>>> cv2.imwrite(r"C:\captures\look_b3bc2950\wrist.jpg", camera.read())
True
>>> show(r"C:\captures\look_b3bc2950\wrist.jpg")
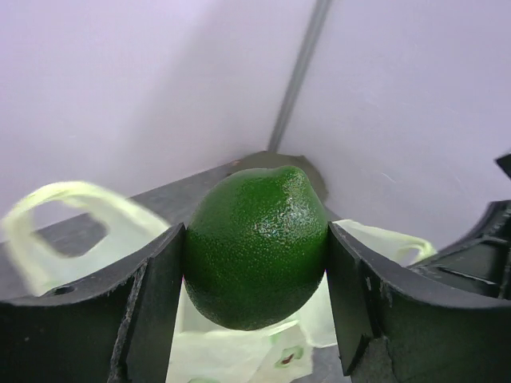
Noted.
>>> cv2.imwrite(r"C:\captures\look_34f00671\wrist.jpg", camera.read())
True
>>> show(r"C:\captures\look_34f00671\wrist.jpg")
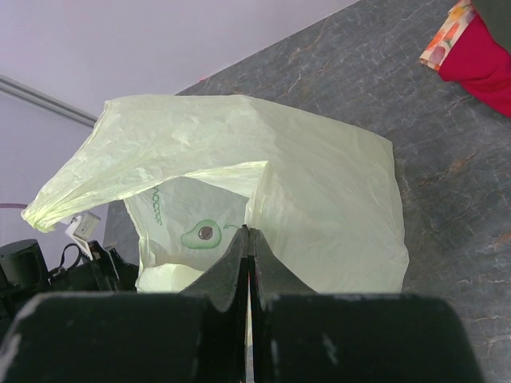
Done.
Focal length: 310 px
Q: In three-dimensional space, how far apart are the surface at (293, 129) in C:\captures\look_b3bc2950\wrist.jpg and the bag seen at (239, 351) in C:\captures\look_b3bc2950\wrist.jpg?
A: Estimated: 77.0 centimeters.
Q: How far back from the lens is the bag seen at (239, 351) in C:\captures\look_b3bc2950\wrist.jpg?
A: About 28.6 centimeters.
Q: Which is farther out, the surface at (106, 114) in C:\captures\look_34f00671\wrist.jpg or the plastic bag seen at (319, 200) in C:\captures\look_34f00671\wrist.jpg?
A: It would be the surface at (106, 114) in C:\captures\look_34f00671\wrist.jpg.
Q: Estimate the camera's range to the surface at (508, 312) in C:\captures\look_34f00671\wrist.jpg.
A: 32.6 centimeters or so.
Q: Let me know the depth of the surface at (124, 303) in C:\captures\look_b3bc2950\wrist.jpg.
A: About 7.6 centimeters from the camera.
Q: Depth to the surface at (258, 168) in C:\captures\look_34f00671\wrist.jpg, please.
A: Somewhere near 18.6 centimeters.
